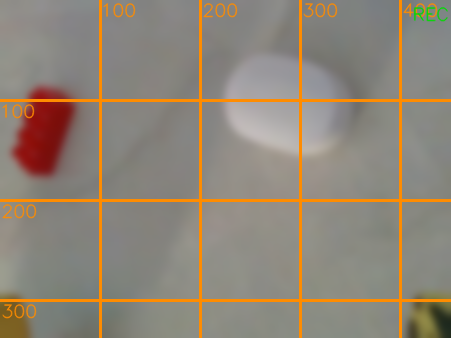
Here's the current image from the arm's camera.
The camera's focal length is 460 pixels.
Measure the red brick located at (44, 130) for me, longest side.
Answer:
about 7.0 cm
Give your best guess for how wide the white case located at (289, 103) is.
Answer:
about 4.0 cm
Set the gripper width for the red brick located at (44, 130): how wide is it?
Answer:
about 3.4 cm
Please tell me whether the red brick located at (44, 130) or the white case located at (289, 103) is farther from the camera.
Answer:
the red brick
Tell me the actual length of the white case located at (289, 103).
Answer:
about 6.1 cm
